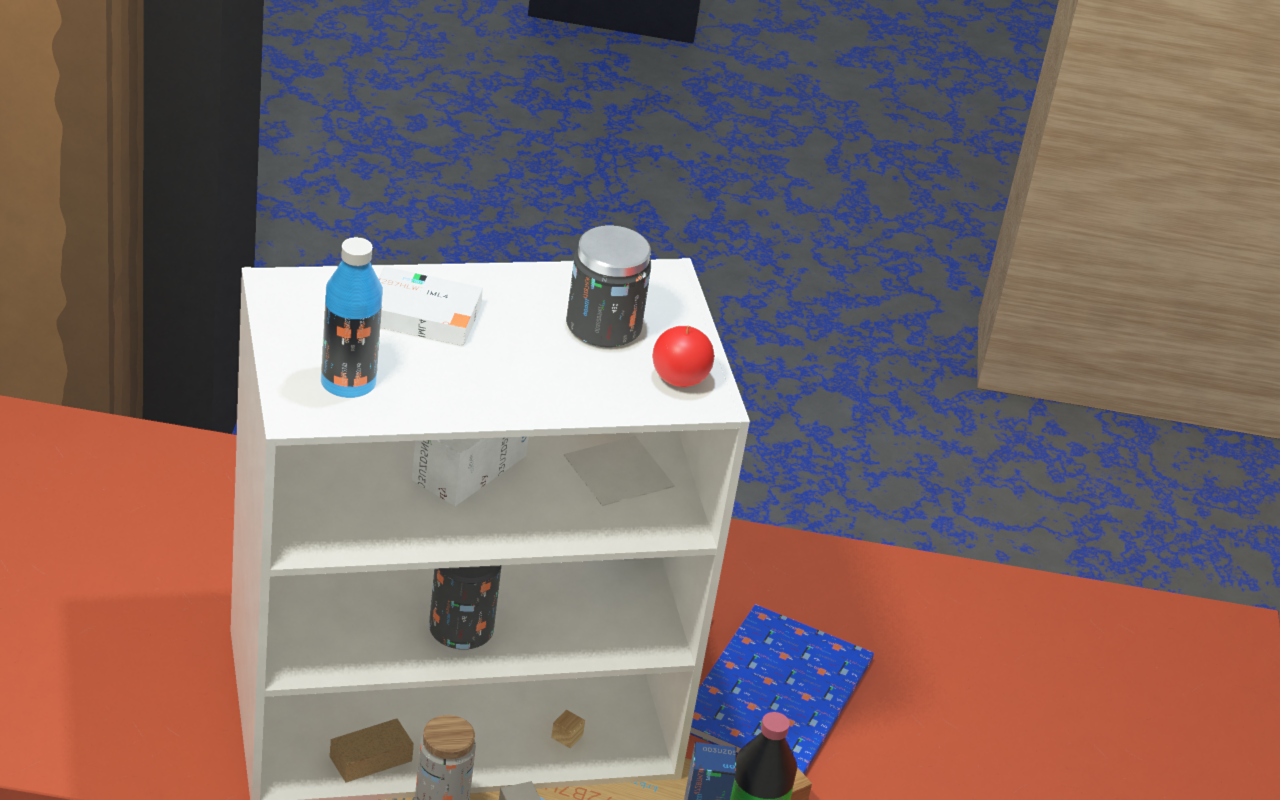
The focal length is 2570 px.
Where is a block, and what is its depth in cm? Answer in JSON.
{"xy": [568, 728], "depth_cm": 303.0}
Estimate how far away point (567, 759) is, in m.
3.029
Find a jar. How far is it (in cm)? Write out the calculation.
Location: (609, 286)
Opposite edges: (600, 346), (617, 226)
Size in the image = sqrt((617 - 600)^2 + (346 - 226)^2) = 121 px
Actual size ≈ 12.9 cm
Depth = focal length * actual size / size in the image = 2570 * 12.9 / 121 = 274.0 cm
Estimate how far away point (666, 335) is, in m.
2.707
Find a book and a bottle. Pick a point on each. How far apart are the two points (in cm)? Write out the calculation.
Book: at (779, 682), depth ≈ 317.1 cm
Bottle: at (352, 323), depth ≈ 259.0 cm
Difference in the image plane ≈ 62.8 cm
Depth difference = 317.1 - 259.0 = 58.1 cm
Total distance = sqrt(difference in the image plane^2 + depth difference^2) = sqrt(62.8^2 + 58.1^2) = 85.6 cm
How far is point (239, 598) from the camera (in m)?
2.988
